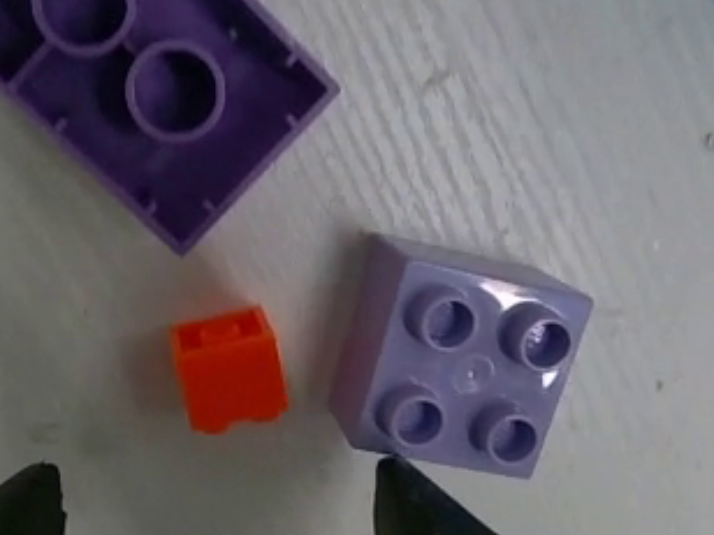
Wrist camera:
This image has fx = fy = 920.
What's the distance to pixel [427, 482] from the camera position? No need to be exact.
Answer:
Approx. 13 centimeters
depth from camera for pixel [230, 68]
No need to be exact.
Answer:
Approx. 12 centimeters
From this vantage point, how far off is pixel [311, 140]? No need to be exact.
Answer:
Approx. 15 centimeters
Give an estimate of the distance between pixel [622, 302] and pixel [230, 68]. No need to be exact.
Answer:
Approx. 8 centimeters
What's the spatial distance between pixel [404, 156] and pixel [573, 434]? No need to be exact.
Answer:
Approx. 6 centimeters
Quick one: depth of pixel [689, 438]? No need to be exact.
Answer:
Approx. 18 centimeters
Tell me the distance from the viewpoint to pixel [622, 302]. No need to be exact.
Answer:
Approx. 17 centimeters
